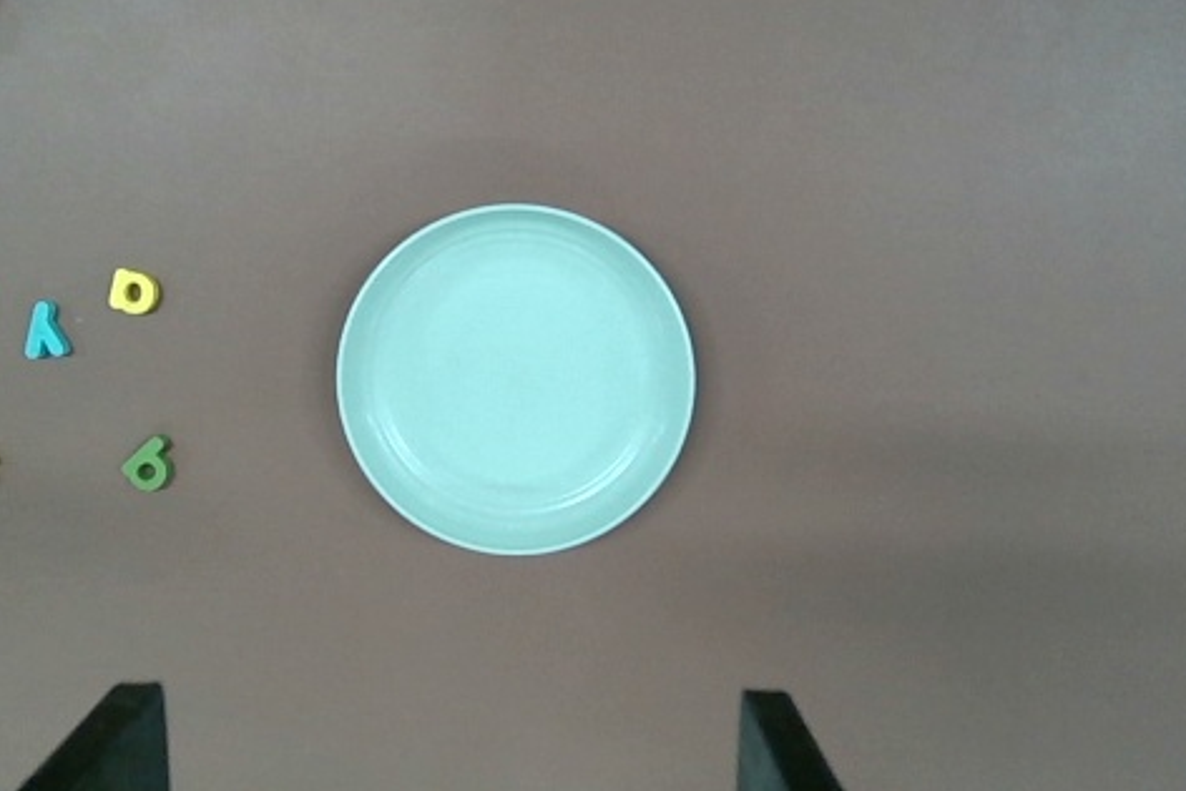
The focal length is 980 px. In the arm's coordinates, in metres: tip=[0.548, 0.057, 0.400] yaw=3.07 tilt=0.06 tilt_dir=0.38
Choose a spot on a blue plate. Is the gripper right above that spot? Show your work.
Blue plate: at (516, 347)
Going straight down, the gripper lands at: (537, 363)
Error right in the picture ≈ -0.012 m
Error up in the picture ≈ 0.009 m
Picture right, in the arm's axes = (cos(yaw), sin(yaw)) = (cos(3.07), sin(3.07)) = (-0.997, 0.072)
Picture up, in the arm's axes = (-sin(yaw), cos(yaw)) = (-0.072, -0.997)
Move = error right * picture right + error up * picture up = -0.012 * (-0.997, 0.072) + 0.009 * (-0.072, -0.997) = (0.011, -0.010) m
Goal = tip + move = (0.548, 0.057) + (0.011, -0.010) = (0.559, 0.047) m
Distance to move = sqrt(0.011^2 + (-0.010)^2) = 0.015 m
Lined up (within 0.02 m)? 0.015 < 0.02, so yes
